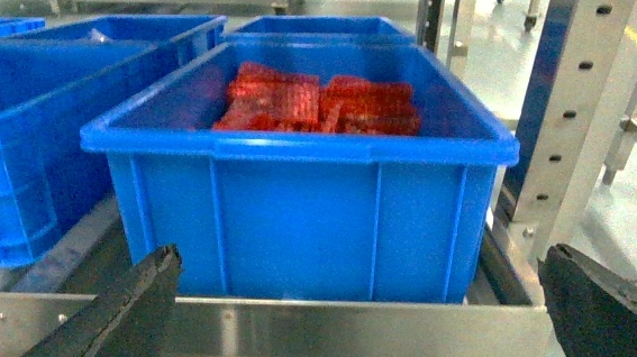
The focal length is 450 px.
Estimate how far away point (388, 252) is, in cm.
39.0
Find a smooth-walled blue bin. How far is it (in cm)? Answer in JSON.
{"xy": [275, 214], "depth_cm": 37.6}
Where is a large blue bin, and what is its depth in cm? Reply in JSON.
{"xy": [190, 35], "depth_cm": 91.1}
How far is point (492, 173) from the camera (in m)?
0.36
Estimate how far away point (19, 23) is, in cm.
113.4
